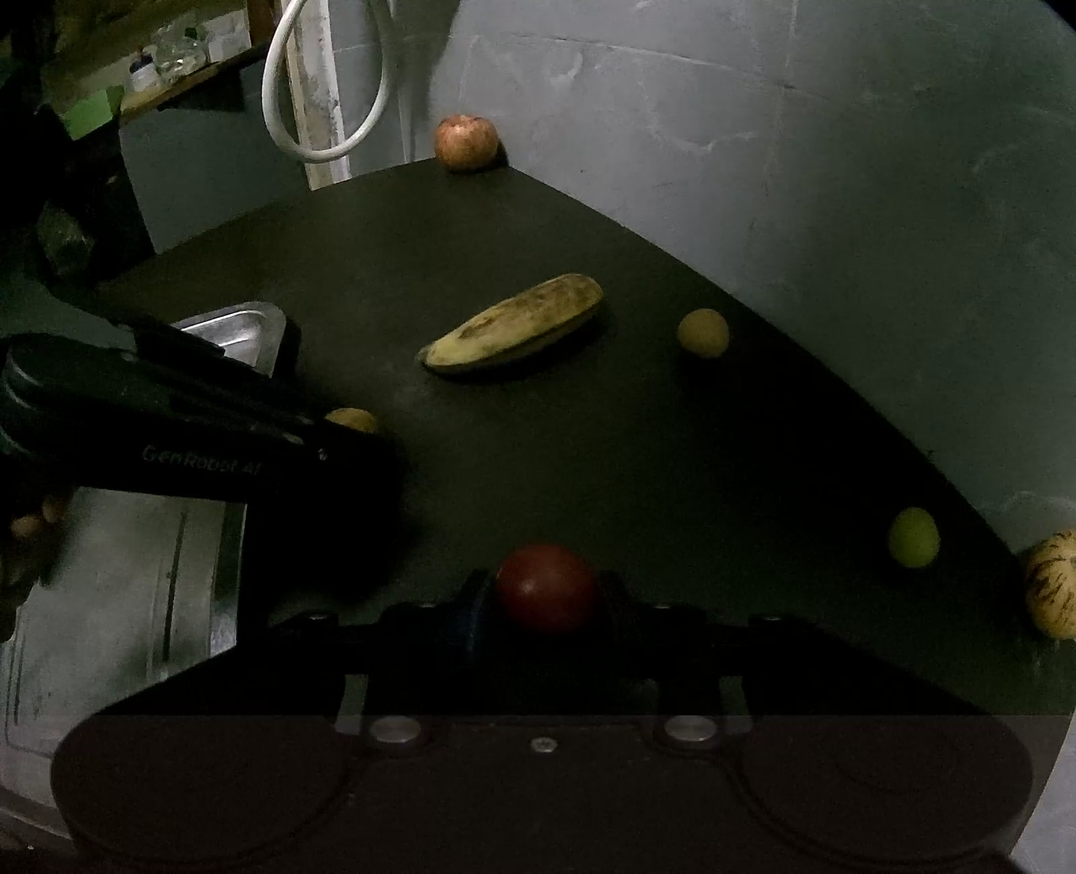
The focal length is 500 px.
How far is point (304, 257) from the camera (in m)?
0.327
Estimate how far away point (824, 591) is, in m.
0.172
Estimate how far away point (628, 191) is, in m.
0.337
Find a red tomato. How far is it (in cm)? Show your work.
Position in the image: (547, 585)
Edge pixels: (547, 544), (547, 634)
Size in pixels = 634 - 544 = 90 px
True size: about 2.6 cm
Distance = focal length * true size / size in pixels = 500 * 2.6 / 90 = 14.4 cm
